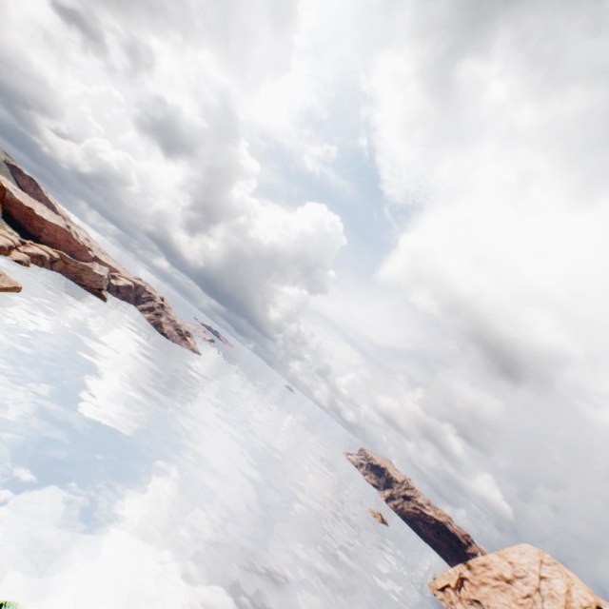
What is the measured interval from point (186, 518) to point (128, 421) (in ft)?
65.1

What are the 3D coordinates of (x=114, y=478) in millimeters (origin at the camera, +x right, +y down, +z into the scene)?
(-23398, 21405, 37531)

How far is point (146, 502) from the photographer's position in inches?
1481

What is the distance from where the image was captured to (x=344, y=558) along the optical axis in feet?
209

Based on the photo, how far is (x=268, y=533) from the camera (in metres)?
51.2

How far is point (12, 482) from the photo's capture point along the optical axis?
2806cm

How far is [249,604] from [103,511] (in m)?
19.8

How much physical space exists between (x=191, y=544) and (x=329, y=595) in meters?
26.6

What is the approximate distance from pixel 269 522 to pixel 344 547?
25742 millimetres

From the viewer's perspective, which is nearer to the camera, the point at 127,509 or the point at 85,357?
the point at 127,509

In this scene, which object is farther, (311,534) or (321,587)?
(311,534)

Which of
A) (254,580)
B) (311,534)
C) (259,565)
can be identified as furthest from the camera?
(311,534)

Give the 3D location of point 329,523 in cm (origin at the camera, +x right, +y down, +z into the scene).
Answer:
(617, 5371, 7456)

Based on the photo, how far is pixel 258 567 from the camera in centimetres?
4172

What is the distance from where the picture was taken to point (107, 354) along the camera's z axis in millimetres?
69875

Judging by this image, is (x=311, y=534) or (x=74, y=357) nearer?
(x=74, y=357)

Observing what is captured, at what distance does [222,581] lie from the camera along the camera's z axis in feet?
115

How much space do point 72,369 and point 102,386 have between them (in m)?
5.59

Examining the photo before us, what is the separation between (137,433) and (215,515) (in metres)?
18.0

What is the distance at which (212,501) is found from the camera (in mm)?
47844

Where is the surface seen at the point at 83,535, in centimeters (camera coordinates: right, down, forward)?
(-2063, 2151, 2839)

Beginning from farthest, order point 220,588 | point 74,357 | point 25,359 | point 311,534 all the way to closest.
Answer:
point 311,534
point 74,357
point 25,359
point 220,588

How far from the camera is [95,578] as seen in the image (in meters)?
25.9
